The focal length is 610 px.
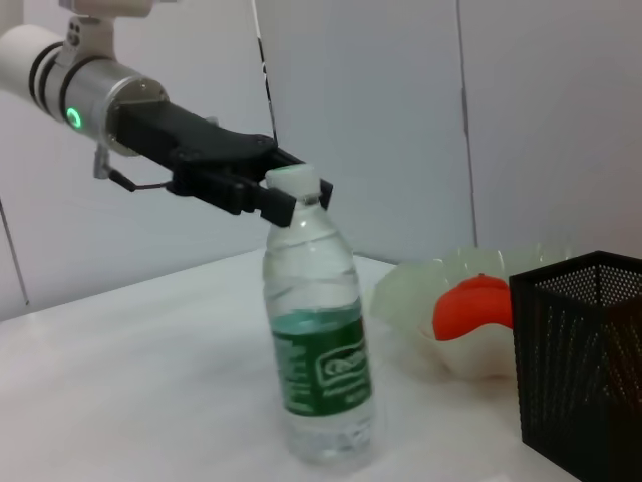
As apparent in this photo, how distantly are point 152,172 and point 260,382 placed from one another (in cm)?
47.1

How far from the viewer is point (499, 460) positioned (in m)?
0.376

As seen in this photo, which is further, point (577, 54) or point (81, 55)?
point (577, 54)

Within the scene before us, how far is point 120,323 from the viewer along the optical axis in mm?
732

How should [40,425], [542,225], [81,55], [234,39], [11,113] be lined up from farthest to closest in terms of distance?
1. [234,39]
2. [11,113]
3. [542,225]
4. [40,425]
5. [81,55]

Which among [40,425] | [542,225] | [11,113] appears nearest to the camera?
[40,425]

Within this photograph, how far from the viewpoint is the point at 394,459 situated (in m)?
0.392

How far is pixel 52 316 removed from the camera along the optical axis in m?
0.796

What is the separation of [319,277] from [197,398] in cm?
21.4

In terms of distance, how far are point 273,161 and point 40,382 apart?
1.192 feet

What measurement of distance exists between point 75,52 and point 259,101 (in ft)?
1.796

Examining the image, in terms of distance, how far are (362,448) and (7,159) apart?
63.7 centimetres

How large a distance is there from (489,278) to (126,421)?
32.0cm

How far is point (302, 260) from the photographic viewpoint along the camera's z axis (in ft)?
1.199

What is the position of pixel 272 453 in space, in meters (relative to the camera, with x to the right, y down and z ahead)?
(-0.038, 0.144, 0.418)

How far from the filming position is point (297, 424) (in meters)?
0.390

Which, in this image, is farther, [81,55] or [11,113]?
[11,113]

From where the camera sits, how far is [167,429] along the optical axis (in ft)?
1.546

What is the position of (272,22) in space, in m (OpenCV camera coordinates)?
(-0.082, -0.325, 0.904)

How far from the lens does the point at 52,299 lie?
0.858m

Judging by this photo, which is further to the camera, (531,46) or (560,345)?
(531,46)

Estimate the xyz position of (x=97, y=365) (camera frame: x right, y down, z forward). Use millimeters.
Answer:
(-231, 123, 615)

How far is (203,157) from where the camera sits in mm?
368
